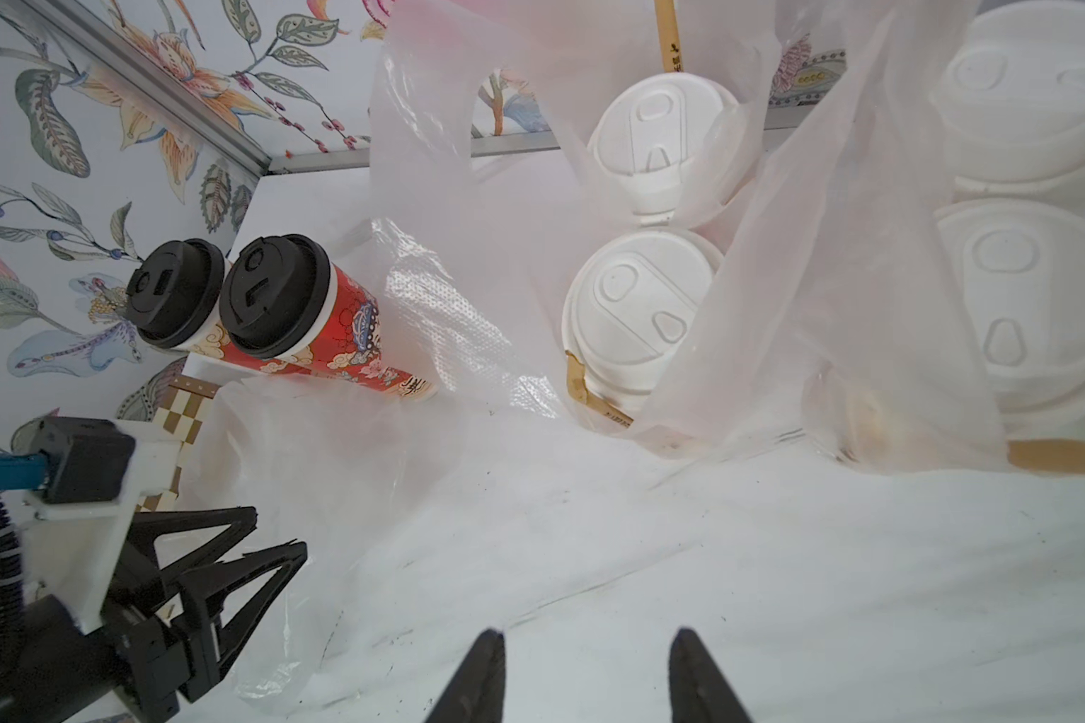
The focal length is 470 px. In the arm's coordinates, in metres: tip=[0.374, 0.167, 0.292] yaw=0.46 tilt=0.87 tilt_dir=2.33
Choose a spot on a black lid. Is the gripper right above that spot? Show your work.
Black lid: pixel (176, 281)
Spot straight below the gripper: (713, 605)
Offset right in the image ~ -0.368 m
Offset up in the image ~ 0.214 m
Image right, in the arm's axes = (cos(yaw), sin(yaw)) = (cos(0.46), sin(0.46)) = (0.896, 0.444)
Image up, in the arm's axes = (-sin(yaw), cos(yaw)) = (-0.444, 0.896)
Move = offset right * image right + offset up * image up = -0.368 * (0.896, 0.444) + 0.214 * (-0.444, 0.896) = (-0.425, 0.028) m
Target = tip + move = (0.374, 0.167) + (-0.425, 0.028) = (-0.051, 0.195) m
Distance to move = sqrt((-0.425)**2 + 0.028**2) = 0.426 m
Lined up (within 0.02 m)? 0.426 >= 0.02, so no
